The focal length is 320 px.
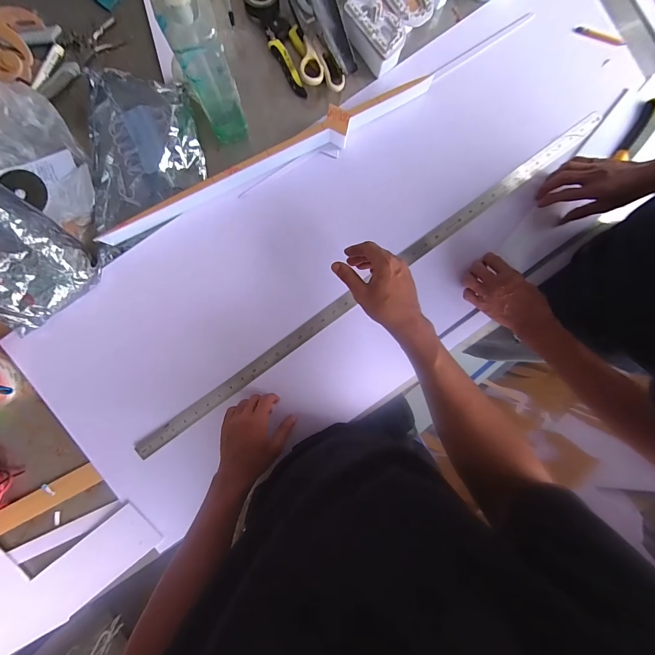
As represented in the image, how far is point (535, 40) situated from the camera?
0.583m

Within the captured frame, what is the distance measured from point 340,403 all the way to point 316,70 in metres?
0.585

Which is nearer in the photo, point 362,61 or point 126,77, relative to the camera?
point 126,77

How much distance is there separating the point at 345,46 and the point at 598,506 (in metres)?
1.236

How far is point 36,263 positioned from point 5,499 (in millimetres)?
443

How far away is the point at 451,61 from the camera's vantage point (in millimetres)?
579

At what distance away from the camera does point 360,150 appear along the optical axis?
1.872 feet

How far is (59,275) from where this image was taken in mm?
509

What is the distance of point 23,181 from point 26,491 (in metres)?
0.551

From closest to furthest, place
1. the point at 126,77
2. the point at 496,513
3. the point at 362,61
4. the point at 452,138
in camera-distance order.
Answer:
the point at 496,513 < the point at 126,77 < the point at 362,61 < the point at 452,138

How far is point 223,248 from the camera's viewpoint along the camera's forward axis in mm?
609

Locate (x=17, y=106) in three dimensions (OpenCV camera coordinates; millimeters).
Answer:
(-459, -328, 475)

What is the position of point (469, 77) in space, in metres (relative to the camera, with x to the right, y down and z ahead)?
(0.262, -0.463, 0.594)

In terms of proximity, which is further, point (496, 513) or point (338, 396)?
point (338, 396)

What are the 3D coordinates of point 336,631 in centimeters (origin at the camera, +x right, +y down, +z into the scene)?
(0.9, 30.4, 32.1)

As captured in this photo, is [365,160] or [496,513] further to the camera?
[365,160]

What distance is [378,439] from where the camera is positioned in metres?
0.442

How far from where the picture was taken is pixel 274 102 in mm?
587

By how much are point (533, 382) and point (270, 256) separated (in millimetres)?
1236

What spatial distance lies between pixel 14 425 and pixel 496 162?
102.7cm

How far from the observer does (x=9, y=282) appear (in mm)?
492

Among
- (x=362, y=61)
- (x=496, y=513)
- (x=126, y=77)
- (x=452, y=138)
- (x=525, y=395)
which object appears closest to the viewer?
(x=496, y=513)

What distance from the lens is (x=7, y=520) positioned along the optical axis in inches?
22.80
